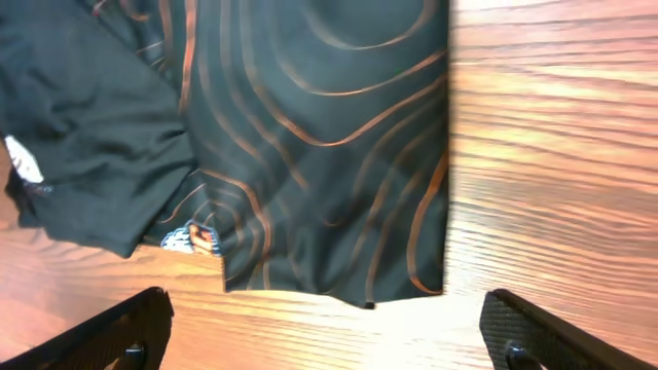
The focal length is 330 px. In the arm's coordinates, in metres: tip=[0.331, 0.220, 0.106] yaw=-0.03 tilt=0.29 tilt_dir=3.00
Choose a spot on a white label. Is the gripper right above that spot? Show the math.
White label: at (24, 160)
Spot straight below the gripper: (381, 173)
Error right in the picture ≈ -0.284 m
Error up in the picture ≈ -0.019 m, ignoring height (the point only appears above the landing spot because of the viewpoint)
Picture right, in the arm's axes = (cos(yaw), sin(yaw)) = (cos(-0.03), sin(-0.03)) = (1.000, -0.030)
Picture up, in the arm's axes = (-sin(yaw), cos(yaw)) = (0.030, 1.000)
Move = error right * picture right + error up * picture up = -0.284 * (1.000, -0.030) + (-0.019) * (0.030, 1.000) = (-0.285, -0.010) m
Goal = tip + move = (0.331, 0.220) + (-0.285, -0.010) = (0.046, 0.210) m
Distance to move = sqrt((-0.285)^2 + (-0.010)^2) = 0.285 m
Lined up (within 0.02 m)? 0.285 >= 0.02, so no
